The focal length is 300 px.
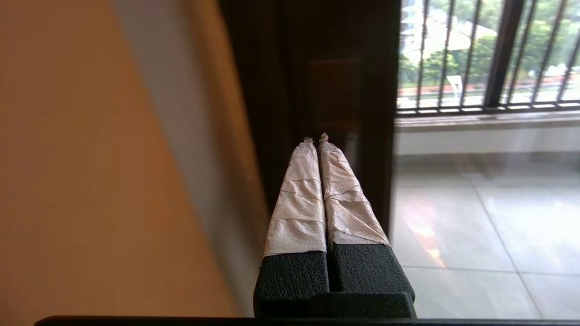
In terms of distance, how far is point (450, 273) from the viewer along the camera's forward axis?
1.409 m

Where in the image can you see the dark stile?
(378,90)

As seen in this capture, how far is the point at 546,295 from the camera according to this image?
4.060ft

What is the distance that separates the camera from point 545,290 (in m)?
1.252

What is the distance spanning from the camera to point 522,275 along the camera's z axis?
1325 mm

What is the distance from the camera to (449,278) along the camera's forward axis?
138.7 centimetres

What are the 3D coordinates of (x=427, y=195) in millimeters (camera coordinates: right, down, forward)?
(893, 190, 1905)

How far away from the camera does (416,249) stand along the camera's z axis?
1.575m

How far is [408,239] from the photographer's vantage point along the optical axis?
164.1 cm

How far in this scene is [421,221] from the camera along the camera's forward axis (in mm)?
1742

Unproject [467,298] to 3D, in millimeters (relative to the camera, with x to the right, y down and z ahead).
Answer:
(790, 587, 1292)

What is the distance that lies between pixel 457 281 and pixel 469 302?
0.358ft
